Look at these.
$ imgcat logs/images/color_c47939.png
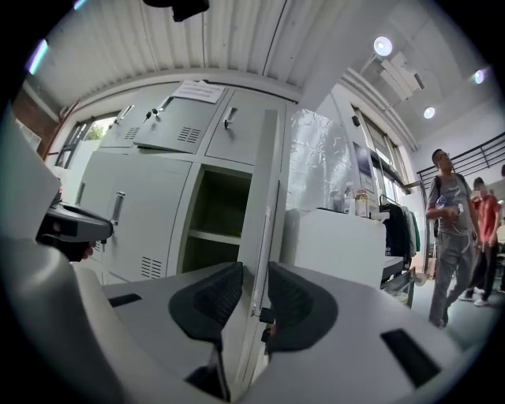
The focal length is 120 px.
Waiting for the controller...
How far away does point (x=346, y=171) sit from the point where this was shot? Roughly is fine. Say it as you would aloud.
fifty-seven centimetres

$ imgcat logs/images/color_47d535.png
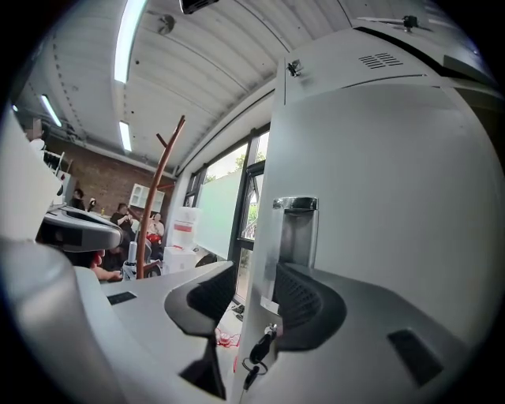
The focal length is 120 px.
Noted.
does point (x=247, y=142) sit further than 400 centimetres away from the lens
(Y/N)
N

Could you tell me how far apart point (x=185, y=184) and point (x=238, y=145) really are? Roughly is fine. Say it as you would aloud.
two hundred twenty-four centimetres

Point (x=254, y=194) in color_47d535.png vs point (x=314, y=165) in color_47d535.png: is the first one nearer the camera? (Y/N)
N

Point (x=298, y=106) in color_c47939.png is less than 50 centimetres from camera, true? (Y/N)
N

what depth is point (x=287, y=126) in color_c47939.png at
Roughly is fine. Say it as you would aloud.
forty-six centimetres

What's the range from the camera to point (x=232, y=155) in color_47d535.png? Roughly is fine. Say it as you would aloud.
two hundred five centimetres

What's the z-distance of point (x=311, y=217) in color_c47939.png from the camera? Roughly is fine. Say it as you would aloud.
thirty-four centimetres

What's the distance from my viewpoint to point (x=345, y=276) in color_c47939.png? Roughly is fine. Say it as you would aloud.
thirty-one centimetres

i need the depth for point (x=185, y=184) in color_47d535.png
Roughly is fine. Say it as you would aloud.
three hundred twenty-five centimetres

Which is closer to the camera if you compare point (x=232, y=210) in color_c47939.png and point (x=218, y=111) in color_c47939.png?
point (x=218, y=111) in color_c47939.png

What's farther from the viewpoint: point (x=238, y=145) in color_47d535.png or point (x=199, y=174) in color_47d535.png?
point (x=199, y=174) in color_47d535.png

